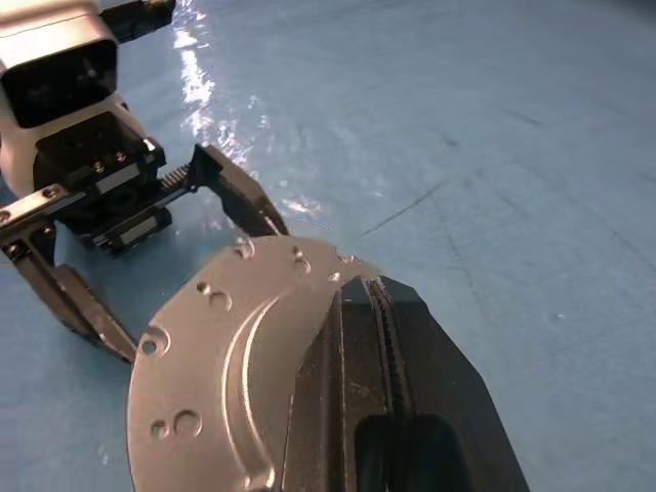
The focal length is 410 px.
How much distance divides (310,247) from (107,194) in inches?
4.13

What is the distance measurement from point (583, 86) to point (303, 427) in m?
0.382

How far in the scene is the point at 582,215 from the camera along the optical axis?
9.27 inches

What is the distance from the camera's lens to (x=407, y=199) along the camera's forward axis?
0.841ft

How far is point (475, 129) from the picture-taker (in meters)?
0.303

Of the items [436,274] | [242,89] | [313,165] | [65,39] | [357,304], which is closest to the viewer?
[357,304]

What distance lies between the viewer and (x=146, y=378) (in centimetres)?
8.7

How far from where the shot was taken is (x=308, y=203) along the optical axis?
260 millimetres

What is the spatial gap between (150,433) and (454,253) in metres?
0.182

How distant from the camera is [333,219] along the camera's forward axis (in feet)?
0.812

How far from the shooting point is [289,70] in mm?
388

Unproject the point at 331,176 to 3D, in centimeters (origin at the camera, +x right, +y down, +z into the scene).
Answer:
(0.5, -4.7, 27.7)

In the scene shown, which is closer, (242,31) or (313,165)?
(313,165)

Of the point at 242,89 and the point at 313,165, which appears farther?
the point at 242,89

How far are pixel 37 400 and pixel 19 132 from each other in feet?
0.399

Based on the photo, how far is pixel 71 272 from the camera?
0.152 metres

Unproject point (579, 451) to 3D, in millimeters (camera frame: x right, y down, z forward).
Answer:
(99, 79, 155)

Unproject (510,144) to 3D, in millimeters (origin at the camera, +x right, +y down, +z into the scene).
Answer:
(133, -73, 288)

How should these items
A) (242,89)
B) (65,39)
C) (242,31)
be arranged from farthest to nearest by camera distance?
(242,31) > (242,89) > (65,39)

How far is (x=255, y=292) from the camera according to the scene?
0.341ft

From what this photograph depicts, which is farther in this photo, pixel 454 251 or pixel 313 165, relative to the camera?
pixel 313 165

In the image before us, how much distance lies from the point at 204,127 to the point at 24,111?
18.7 centimetres

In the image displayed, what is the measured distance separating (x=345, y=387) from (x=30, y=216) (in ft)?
0.478
